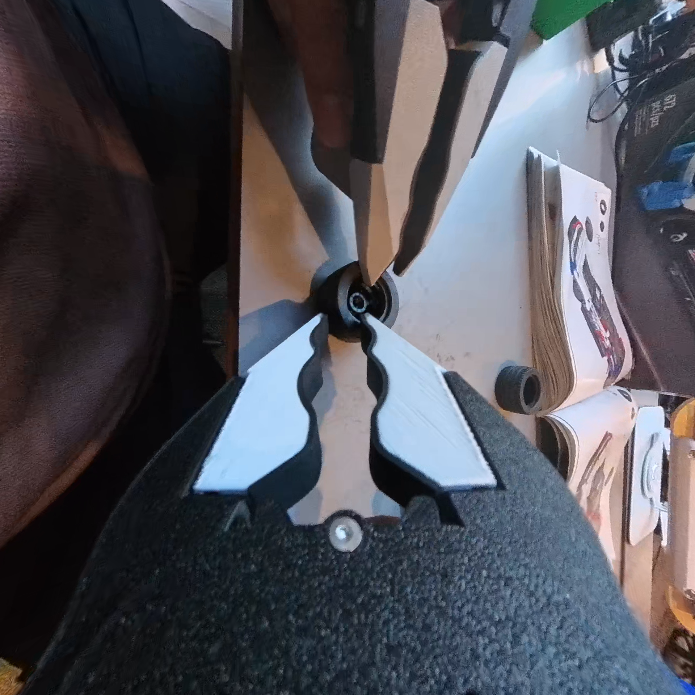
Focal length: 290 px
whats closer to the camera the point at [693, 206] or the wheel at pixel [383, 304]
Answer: The wheel at pixel [383, 304] is closer.
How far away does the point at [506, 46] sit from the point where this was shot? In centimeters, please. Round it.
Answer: I'd say 12 centimeters.
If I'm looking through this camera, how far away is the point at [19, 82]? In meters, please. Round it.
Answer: Close to 0.09 meters.
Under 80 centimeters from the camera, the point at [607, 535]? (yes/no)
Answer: yes
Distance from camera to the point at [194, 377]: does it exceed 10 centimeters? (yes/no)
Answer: yes
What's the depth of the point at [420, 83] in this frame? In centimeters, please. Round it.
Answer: 10 centimeters from the camera.
